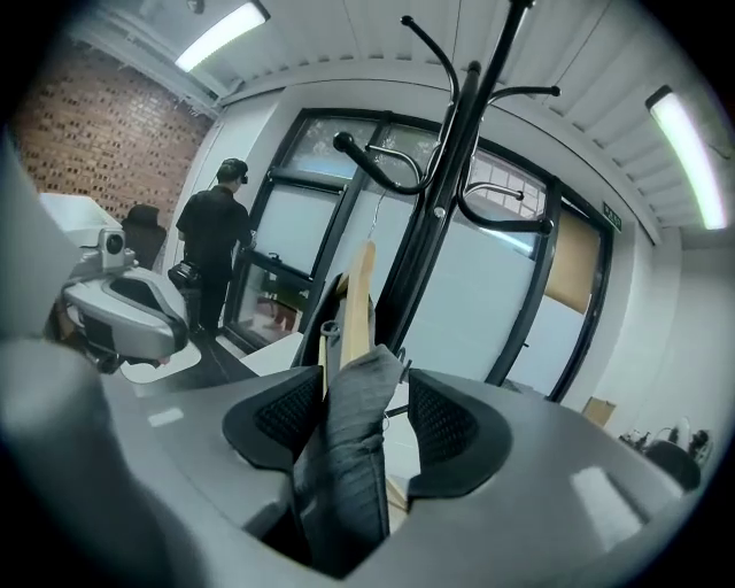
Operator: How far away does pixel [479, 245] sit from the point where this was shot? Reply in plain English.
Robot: It's roughly 1.17 meters from the lens.
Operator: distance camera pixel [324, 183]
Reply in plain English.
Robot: Looks like 1.30 meters.
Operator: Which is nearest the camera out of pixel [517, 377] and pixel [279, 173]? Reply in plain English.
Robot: Should be pixel [517, 377].
